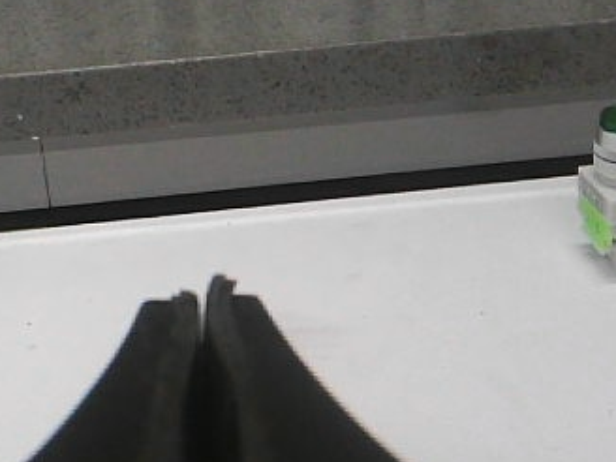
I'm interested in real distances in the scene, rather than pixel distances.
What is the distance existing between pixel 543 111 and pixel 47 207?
296 mm

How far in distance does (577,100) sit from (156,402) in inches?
19.45

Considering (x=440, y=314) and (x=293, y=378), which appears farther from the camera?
(x=440, y=314)

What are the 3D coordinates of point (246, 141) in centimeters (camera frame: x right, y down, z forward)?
(-3.5, -5.2, 53.2)

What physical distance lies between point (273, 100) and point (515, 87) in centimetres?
13.7

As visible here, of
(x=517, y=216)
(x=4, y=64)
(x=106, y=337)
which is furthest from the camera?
(x=517, y=216)

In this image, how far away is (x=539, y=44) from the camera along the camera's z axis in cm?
52.0

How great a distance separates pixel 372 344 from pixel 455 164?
6.71 inches

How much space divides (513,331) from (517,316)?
0.47 inches

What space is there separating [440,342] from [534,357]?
0.130 ft

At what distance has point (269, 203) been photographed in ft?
1.840

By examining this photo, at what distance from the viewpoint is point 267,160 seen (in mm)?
544

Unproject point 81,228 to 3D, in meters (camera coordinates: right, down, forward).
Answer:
(-0.132, -0.001, 0.531)

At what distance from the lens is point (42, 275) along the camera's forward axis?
487 millimetres

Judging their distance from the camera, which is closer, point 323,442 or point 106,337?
point 323,442

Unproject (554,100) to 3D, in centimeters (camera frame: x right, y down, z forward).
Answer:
(14.0, -7.5, 54.5)

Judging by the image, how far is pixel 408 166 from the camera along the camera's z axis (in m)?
0.561

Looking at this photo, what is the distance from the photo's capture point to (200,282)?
1.568 ft

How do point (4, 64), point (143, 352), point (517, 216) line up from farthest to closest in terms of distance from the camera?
point (517, 216) > point (4, 64) > point (143, 352)

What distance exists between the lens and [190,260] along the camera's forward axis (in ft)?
1.634

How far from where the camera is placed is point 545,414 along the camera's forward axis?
39.4 cm

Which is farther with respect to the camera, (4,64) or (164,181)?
(164,181)

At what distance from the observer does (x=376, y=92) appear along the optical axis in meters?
0.522
